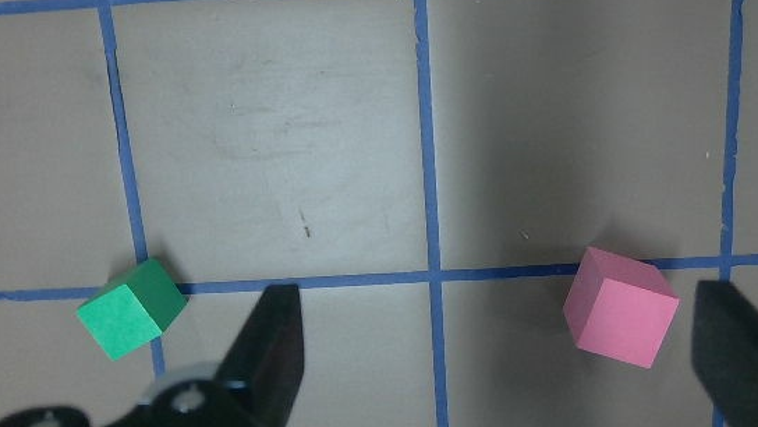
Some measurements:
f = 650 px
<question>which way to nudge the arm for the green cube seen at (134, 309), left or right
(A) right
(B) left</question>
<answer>B</answer>
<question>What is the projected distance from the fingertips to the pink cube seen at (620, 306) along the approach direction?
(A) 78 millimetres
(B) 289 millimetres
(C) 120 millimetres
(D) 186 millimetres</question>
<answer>B</answer>
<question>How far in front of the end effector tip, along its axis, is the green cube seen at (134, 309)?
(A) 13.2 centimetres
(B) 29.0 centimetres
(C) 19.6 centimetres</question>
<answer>B</answer>
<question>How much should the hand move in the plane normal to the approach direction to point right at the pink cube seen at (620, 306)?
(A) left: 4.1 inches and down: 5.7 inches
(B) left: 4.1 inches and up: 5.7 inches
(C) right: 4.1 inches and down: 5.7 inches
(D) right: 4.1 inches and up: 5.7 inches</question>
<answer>C</answer>
